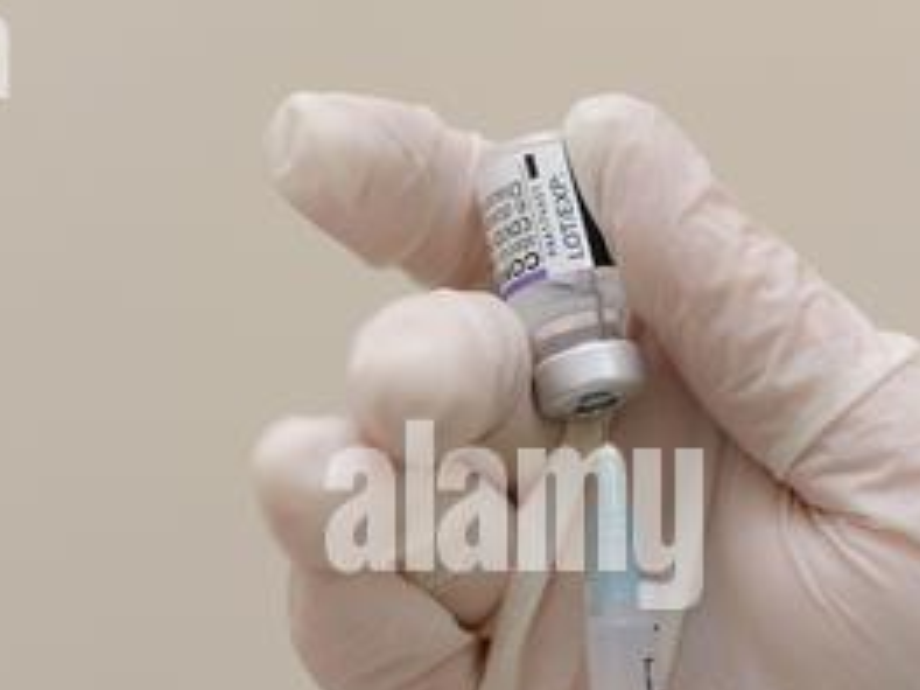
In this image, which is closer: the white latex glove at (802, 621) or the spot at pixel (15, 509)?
white latex glove at (802, 621)
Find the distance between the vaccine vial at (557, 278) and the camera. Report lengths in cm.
28.0
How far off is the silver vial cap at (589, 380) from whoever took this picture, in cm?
27.6
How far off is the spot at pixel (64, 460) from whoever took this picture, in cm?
35.3
